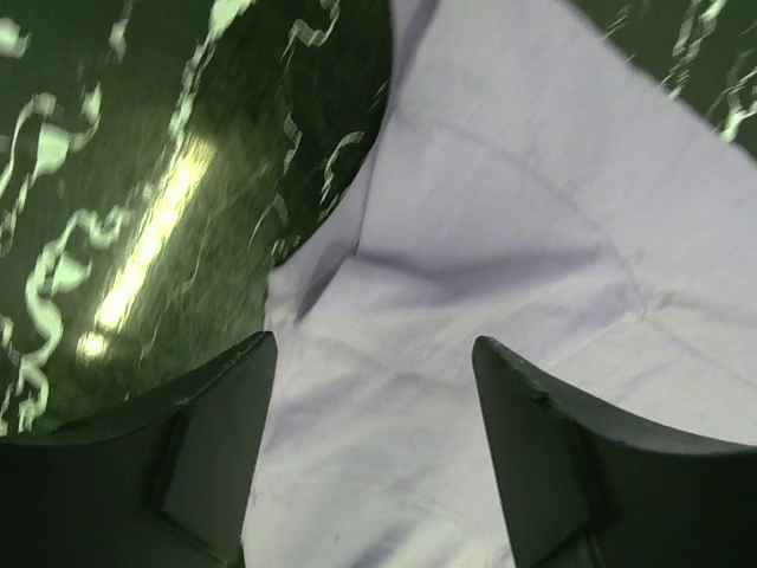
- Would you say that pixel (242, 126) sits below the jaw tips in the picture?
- No.
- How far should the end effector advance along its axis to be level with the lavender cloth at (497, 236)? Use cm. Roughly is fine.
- The lavender cloth at (497, 236) is 12cm ahead.
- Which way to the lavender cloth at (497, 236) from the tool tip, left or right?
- Right for the lavender cloth at (497, 236).
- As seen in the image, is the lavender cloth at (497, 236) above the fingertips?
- Yes.
